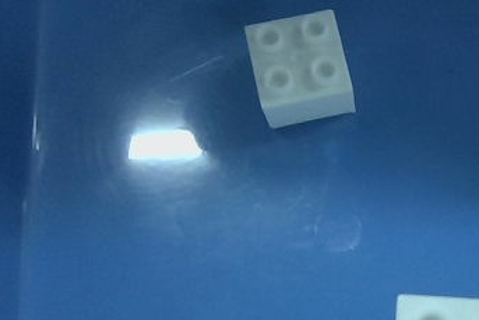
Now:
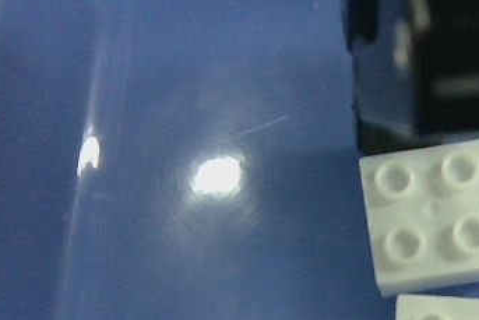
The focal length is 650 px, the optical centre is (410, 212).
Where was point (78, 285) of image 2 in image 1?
[45, 135]
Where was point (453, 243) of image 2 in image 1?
[312, 78]
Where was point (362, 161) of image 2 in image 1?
[246, 28]
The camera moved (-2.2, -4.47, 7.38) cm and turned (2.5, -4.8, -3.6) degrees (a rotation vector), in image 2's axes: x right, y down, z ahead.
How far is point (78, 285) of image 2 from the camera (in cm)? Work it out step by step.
In image 1: (45, 135)
Lens distortion: small
Without the rotation = (45, 135) rotated by (-2.5, 4.8, 3.6) degrees = (119, 146)
Disparity in y = 146 − 285 = -139 px
Pixels from centre = 146 − 212 = -66 px
Depth = (focal length × move down − pixels from centre × move ahead) / disparity = (650 × (-4.47) − (-66) × 7.38) / (-139) = (-2905.5 − (-487.08)) / (-139) = -2418.42 / (-139) = 17.4 cm
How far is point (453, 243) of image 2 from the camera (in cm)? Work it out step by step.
In image 1: (312, 78)
Lens distortion: small
Without the rotation = (312, 78) rotated by (-2.5, 4.8, 3.6) degrees = (375, 104)
Disparity in y = 104 − 243 = -139 px
Pixels from centre = 104 − 212 = -108 px
Depth = (focal length × move down − pixels from centre × move ahead) / disparity = (650 × (-4.47) − (-108) × 7.38) / (-139) = (-2905.5 − (-797.04)) / (-139) = -2108.46 / (-139) = 15.2 cm
